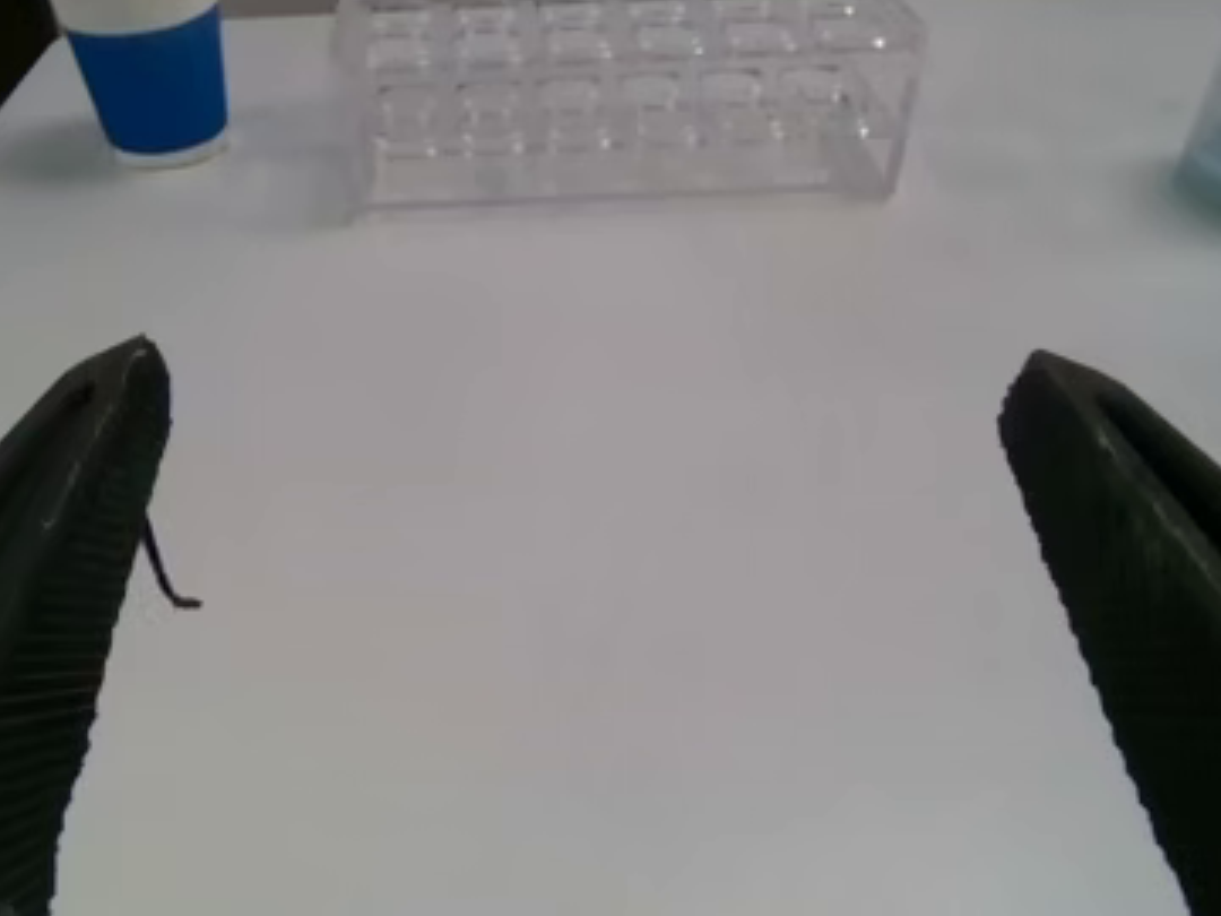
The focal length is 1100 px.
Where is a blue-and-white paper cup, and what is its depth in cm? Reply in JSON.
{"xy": [144, 18], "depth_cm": 46.9}
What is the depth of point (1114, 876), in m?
0.247
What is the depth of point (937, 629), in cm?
30.0
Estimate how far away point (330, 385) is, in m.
0.391
